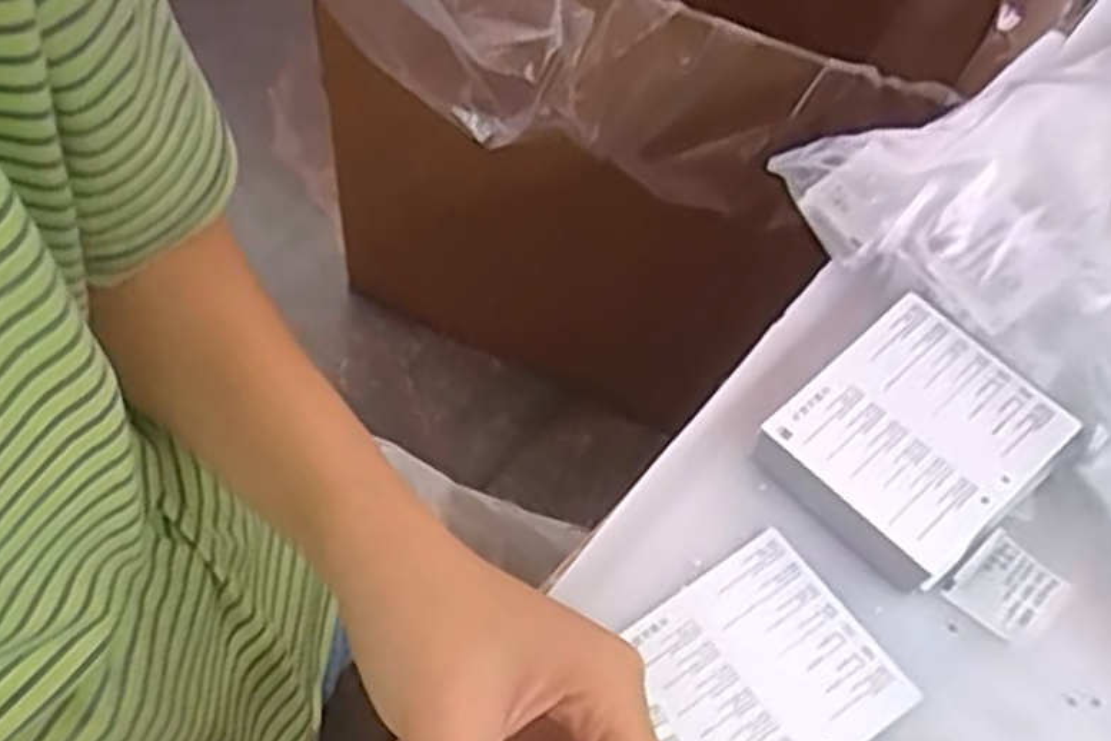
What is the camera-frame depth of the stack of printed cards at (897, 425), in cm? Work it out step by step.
Edges: (992, 352), (830, 532)
True span across the line of sight ≈ 10.5 cm
Span in the image = sqrt((992 - 830)^2 + (532 - 352)^2) = 242 px
Focal length ≈ 1050 px
Distance from the camera = focal length * true span / span in the image = 1050 * 10.5 / 242 = 45.6 cm
